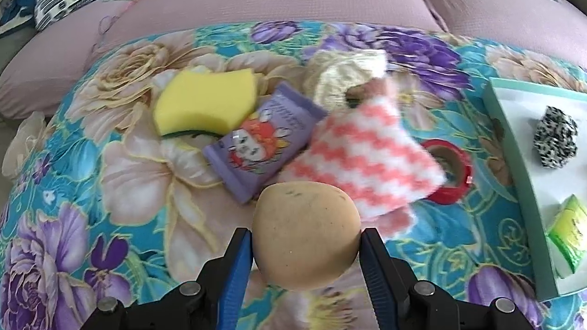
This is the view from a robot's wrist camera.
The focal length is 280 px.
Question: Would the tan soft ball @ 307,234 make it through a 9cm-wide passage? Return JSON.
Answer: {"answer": true}

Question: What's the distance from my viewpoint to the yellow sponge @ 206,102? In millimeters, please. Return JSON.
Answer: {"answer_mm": 246}

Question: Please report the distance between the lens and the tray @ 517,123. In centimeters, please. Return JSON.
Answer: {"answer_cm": 24.4}

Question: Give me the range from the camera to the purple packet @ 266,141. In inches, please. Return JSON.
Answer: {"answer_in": 9.0}

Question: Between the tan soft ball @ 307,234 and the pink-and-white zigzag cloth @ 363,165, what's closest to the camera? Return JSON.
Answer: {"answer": "tan soft ball"}

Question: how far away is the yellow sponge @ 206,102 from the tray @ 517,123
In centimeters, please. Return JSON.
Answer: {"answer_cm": 32.5}

